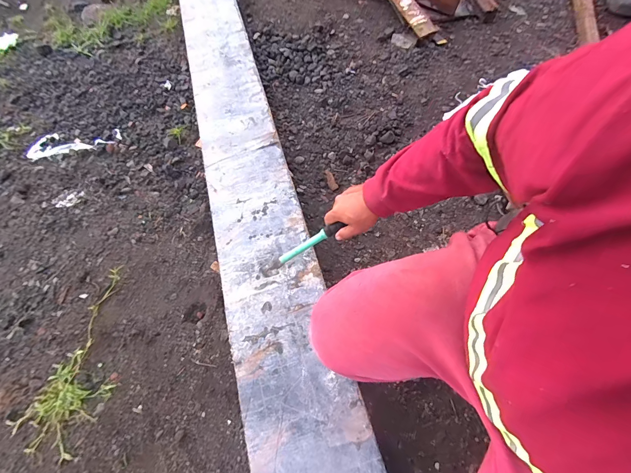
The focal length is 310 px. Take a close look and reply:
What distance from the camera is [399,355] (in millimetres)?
398

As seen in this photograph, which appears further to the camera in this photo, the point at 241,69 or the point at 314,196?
the point at 241,69

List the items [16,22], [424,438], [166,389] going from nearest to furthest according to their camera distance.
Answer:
[424,438], [166,389], [16,22]

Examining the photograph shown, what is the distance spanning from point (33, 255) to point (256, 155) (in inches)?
28.04

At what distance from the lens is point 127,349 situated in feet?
2.591

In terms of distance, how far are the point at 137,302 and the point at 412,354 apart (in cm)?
75.6

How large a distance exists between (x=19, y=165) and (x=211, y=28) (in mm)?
876

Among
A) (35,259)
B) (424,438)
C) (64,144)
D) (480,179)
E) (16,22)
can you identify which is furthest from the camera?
(16,22)

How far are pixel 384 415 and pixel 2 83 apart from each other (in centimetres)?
185.7

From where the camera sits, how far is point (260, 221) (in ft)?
2.844

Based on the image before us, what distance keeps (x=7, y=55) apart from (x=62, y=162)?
78.2 cm

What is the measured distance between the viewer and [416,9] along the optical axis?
1176 mm

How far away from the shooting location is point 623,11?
3.589 ft

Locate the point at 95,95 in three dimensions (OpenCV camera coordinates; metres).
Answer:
(-0.859, -0.550, 1.211)

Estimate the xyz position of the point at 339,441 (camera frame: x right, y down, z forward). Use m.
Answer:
(0.047, 0.407, 0.615)

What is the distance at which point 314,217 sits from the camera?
0.935 m

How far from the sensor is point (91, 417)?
0.721 meters

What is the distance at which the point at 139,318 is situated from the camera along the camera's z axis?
827 mm

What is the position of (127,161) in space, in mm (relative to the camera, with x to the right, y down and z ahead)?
(-654, -259, 1078)

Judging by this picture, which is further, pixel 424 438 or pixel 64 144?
pixel 64 144

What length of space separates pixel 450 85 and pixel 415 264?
89.9 centimetres

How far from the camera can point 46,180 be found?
104.3 centimetres

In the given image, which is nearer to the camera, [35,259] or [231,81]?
[35,259]
